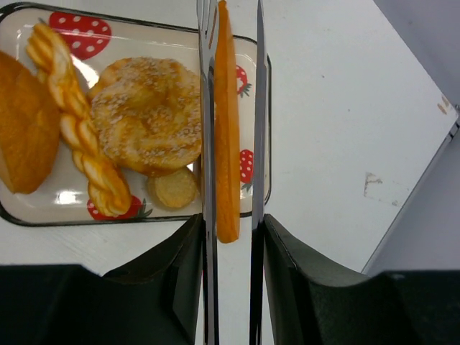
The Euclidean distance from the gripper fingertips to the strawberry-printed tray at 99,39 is 34 cm.
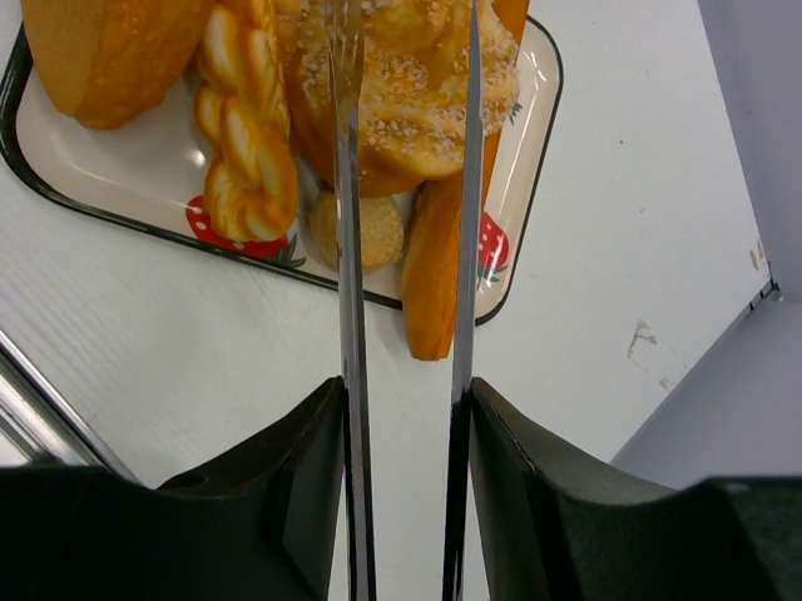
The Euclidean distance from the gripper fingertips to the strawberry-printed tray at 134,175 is 24 cm.
